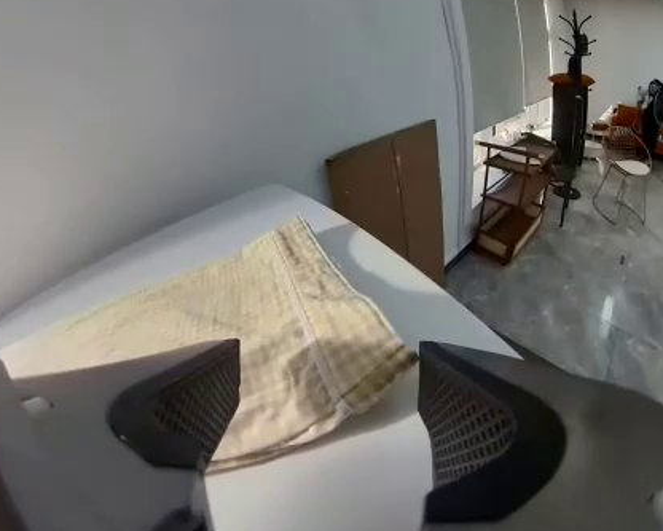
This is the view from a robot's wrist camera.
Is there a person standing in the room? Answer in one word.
No
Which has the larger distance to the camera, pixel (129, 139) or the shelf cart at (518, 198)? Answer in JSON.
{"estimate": "shelf cart at (518, 198)"}
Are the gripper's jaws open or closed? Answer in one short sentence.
The gripper's jaws are open.
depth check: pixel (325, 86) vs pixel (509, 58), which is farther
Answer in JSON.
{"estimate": "pixel (509, 58)"}
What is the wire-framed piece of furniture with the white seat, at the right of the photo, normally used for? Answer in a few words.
Sitting on
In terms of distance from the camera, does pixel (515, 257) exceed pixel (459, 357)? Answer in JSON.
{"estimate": true}
